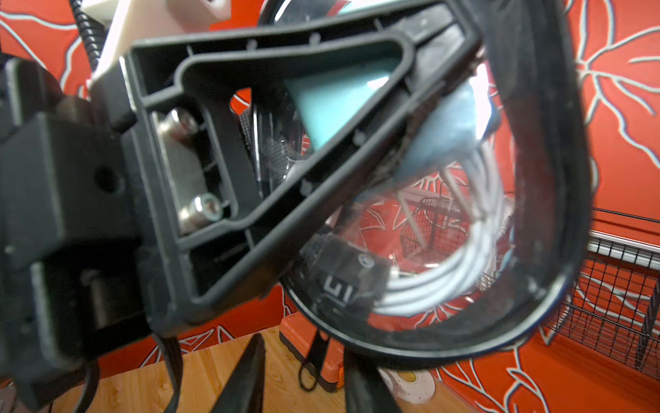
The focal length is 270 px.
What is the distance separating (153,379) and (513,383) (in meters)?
0.73

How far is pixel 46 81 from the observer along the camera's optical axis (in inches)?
2.47

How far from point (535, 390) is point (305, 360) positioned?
1.500ft

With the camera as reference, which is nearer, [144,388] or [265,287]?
[265,287]

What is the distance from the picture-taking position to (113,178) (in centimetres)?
6.5

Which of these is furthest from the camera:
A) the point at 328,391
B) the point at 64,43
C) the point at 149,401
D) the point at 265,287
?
the point at 328,391

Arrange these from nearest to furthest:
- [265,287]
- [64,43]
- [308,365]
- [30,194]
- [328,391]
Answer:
[30,194] < [265,287] < [64,43] < [328,391] < [308,365]

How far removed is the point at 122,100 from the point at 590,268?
68.7 cm

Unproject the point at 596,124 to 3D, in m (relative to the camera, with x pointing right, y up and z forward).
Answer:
(0.454, 0.133, 0.503)

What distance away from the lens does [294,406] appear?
0.54 meters

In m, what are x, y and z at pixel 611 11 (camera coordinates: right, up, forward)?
(0.463, 0.302, 0.479)

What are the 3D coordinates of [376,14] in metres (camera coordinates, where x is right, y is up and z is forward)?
(0.011, 0.042, 0.063)

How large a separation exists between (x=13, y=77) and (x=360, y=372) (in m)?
0.11

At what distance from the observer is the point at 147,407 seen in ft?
1.54

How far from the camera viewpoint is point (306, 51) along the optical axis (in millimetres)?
64

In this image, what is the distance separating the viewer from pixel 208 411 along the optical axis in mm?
490

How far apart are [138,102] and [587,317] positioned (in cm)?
71.0

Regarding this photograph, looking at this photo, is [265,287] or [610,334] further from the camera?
[610,334]

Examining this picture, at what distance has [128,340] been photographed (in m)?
0.07

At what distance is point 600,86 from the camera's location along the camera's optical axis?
1.627ft

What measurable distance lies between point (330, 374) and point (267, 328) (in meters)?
0.23

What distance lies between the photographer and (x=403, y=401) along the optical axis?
61.3cm

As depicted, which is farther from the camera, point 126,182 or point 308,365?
point 308,365
